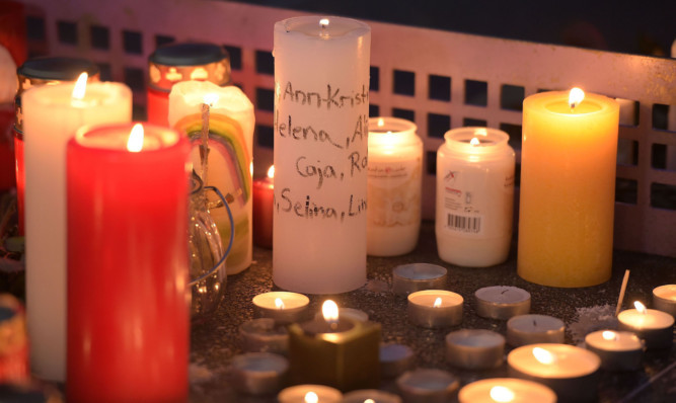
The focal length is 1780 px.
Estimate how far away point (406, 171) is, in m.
1.308
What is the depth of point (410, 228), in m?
1.328
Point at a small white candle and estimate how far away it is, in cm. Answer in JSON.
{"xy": [393, 186], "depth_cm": 130.9}
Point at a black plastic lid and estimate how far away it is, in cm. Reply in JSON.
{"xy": [57, 68], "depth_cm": 127.9}
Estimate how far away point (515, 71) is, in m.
1.343
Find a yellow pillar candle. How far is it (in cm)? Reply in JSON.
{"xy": [568, 188], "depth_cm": 125.4}
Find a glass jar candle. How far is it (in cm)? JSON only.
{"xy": [474, 196], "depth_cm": 128.4}
